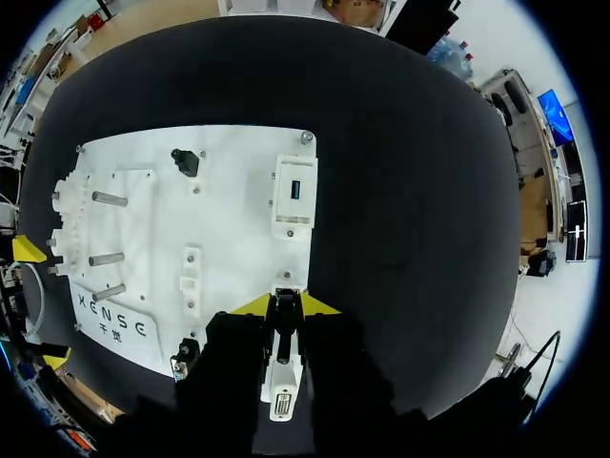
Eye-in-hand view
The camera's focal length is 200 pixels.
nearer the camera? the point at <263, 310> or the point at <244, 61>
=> The point at <263, 310>.
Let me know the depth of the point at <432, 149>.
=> 17.3 centimetres.
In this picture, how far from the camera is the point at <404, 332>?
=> 16.7 centimetres.
